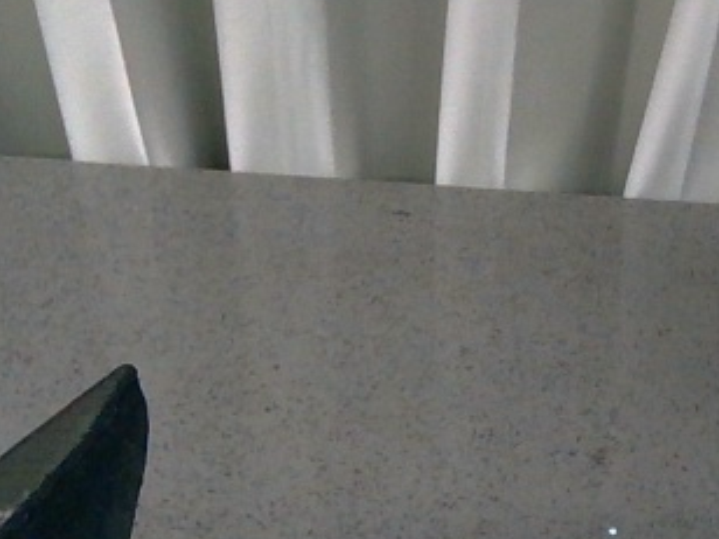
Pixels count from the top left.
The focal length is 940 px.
depth at point (x=524, y=302): 55.9 cm.
point (x=211, y=246) depth (from camera): 61.9 cm.
measured distance point (x=524, y=302) to point (x=211, y=246): 20.7 cm.
point (x=73, y=166) compared to point (x=619, y=10), nearer: Point (x=619, y=10).
more distant of point (x=617, y=199) / point (x=288, y=516): Point (x=617, y=199).
sensor-to-point (x=479, y=302) distance: 56.0 cm.
